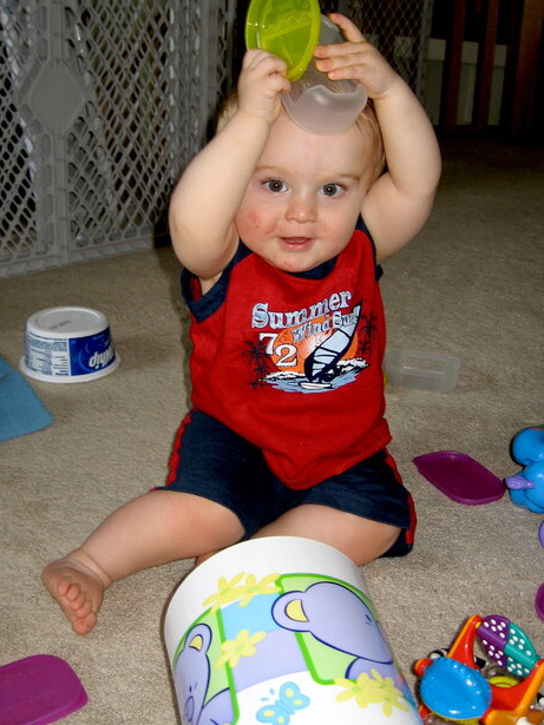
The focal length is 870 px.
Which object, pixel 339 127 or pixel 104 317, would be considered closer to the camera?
pixel 339 127

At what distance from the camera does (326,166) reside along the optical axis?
0.81 meters

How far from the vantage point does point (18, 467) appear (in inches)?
42.0

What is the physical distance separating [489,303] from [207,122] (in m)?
0.69

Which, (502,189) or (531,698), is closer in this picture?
(531,698)

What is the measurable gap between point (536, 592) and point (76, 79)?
120cm

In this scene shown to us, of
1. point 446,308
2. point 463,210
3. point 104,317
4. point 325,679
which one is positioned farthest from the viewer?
point 463,210

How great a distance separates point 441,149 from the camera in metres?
2.89

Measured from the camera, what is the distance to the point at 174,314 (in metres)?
1.52

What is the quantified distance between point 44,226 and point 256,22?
0.99 meters

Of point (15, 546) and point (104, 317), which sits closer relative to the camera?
point (15, 546)

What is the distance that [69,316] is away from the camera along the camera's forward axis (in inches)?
51.6

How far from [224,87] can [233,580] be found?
4.98 ft

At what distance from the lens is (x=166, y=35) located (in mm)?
1707

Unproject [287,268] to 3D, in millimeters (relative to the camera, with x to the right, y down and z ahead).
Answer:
(15, -95, 873)

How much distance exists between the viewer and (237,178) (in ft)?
2.55

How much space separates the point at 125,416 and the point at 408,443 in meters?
0.38

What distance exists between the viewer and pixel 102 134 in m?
1.67

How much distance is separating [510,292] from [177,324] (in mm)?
661

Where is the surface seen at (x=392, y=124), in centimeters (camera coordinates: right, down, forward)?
(12, -23, 85)

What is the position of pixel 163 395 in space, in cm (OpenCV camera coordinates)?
(-16, 5, 125)

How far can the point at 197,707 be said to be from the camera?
61 cm

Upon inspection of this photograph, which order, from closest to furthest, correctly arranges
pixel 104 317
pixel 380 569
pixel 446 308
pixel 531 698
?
pixel 531 698 → pixel 380 569 → pixel 104 317 → pixel 446 308
